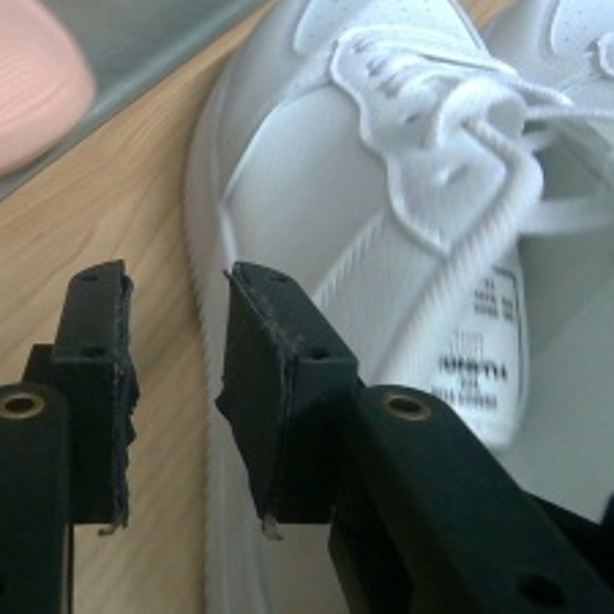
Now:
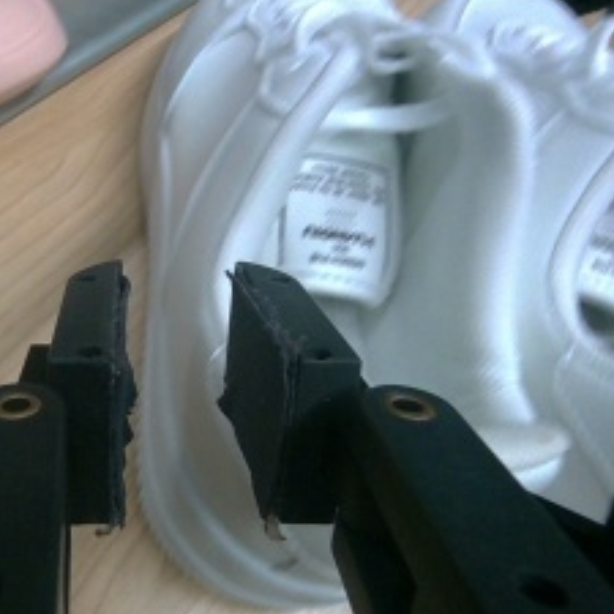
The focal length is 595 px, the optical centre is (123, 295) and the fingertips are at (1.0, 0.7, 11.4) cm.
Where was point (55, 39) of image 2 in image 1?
[82, 89]
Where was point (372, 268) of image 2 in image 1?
[506, 407]
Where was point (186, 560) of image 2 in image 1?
out of view
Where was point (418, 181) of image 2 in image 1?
[548, 286]
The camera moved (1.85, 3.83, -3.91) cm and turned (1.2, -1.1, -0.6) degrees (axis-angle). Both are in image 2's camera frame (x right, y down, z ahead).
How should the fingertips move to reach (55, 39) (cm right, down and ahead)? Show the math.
In image 1: (82, 89)
Lens distortion: small
Corrected for the turn = (82, 89) rotated by (-1.2, 1.1, 0.6) degrees = (96, 103)
Disparity in y = 103 - 39 = 64 px
Pixels from centre = 103 - 295 = -192 px
Depth = (focal length * move down - pixels from centre * move ahead) / disparity = (595 * 3.83 - (-192) * (-3.91)) / 64 = (2278.85 - 750.72) / 64 = 1528.13 / 64 = 23.9 cm
Right of the camera = (x - centre x) * depth / focal length = (55 - 123) * 23.9 / 595 = -2.7 cm
Down from the camera = (y - centre y) * depth / focal length = (39 - 295) * 23.9 / 595 = -10.3 cm
From the fingertips = (right, down, depth) - fingertips = (-2.7, -10.3, 23.9) - (1.0, 0.7, 11.4) = (-3.7, -11.0, 12.5) cm
Between the fingers? no
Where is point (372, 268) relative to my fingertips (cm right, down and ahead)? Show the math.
In image 1: (506, 407)
Lens distortion: small
Corrected for the turn = (506, 407) rotated by (-1.2, 1.1, 0.6) degrees = (523, 426)
Disparity in y = 426 - 268 = 158 px
Pixels from centre = 426 - 295 = 131 px
Depth = (focal length * move down - pixels from centre * move ahead) / disparity = (595 * 3.83 - 131 * (-3.91)) / 158 = (2278.85 - (-512.21)) / 158 = 2791.06 / 158 = 17.7 cm
Right of the camera = (x - centre x) * depth / focal length = (372 - 123) * 17.7 / 595 = 7.4 cm
Down from the camera = (y - centre y) * depth / focal length = (268 - 295) * 17.7 / 595 = -0.8 cm
From the fingertips = (right, down, depth) - fingertips = (7.4, -0.8, 17.7) - (1.0, 0.7, 11.4) = (6.4, -1.5, 6.3) cm
Between the fingers? no
